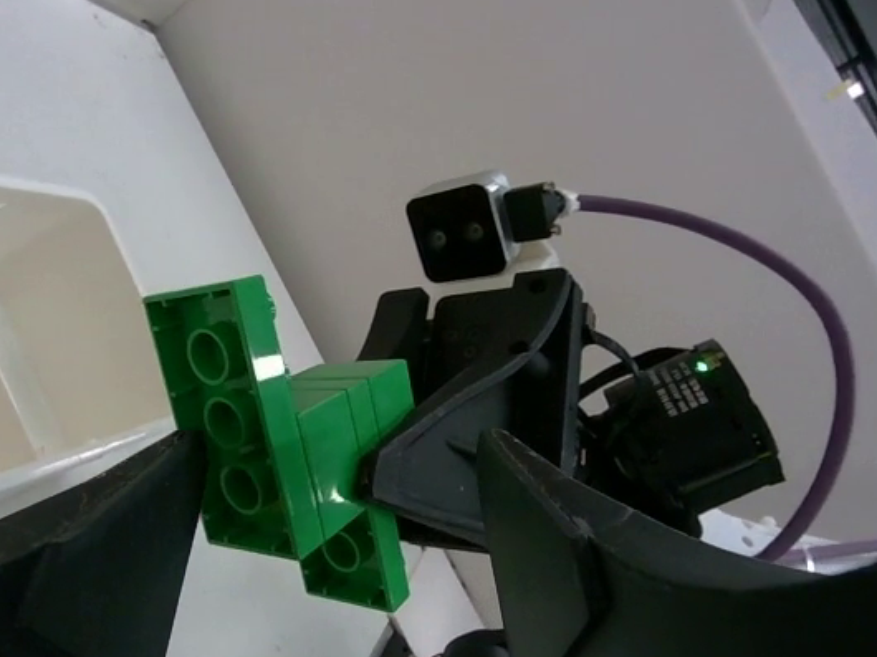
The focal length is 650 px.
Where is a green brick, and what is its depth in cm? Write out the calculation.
Position in the image: (225, 373)
Edges: (204, 288), (263, 551)
Size in the image = sqrt((263 - 204)^2 + (551 - 288)^2) = 270 px
Physical size: about 6.2 cm
Depth = focal length * physical size / size in the image = 650 * 6.2 / 270 = 14.9 cm
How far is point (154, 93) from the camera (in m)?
0.69
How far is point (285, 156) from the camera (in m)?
0.77
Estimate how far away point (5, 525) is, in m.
0.09
